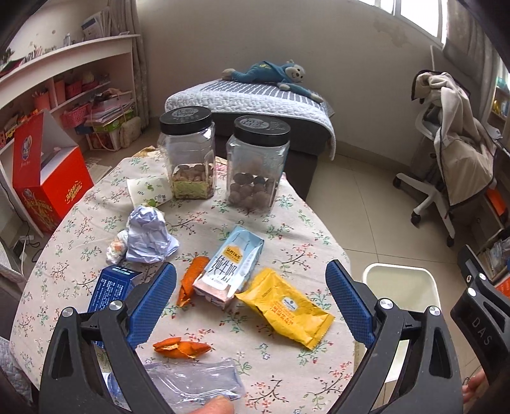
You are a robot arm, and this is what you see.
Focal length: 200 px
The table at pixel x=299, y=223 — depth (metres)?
Maybe 0.378 m.

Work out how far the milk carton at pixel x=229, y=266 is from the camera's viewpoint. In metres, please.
Roughly 0.267 m.

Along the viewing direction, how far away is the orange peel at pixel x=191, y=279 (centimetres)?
24.9 cm from the camera.

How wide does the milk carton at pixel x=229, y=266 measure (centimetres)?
Around 6.0 cm, I'd say.

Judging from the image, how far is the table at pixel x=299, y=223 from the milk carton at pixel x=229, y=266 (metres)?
About 0.175 m, straight-line.

